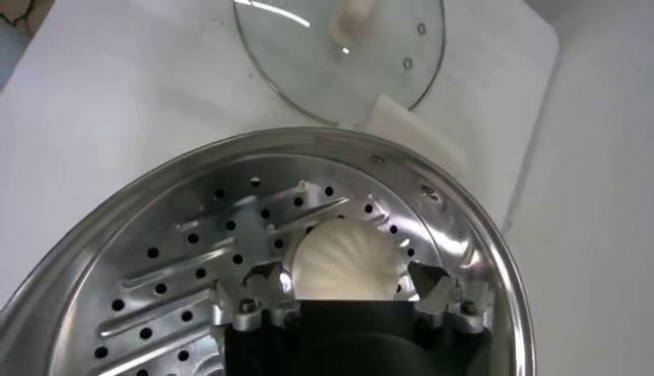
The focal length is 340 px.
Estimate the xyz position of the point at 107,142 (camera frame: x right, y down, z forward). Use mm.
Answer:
(-220, -51, 331)

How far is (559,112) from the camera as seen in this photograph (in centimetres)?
46.1

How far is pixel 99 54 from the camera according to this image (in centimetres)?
32.8

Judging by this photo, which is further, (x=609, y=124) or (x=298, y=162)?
(x=609, y=124)

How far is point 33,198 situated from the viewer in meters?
0.310

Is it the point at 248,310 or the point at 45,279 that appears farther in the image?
the point at 45,279

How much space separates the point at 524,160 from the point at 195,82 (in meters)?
0.460

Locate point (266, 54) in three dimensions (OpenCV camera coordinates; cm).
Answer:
(-7.3, -16.0, 38.5)

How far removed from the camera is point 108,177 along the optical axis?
13.05 inches

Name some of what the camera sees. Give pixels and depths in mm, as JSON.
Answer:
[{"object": "baozi", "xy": [347, 255], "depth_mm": 246}]

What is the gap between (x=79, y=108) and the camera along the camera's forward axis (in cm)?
32.2

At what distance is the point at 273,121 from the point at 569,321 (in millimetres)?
405

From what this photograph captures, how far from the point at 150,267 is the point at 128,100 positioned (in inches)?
7.71

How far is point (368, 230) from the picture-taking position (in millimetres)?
250

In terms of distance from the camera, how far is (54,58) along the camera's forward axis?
0.315 meters

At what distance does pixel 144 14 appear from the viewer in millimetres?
342

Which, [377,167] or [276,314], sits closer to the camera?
[276,314]

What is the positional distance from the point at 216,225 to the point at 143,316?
0.259ft
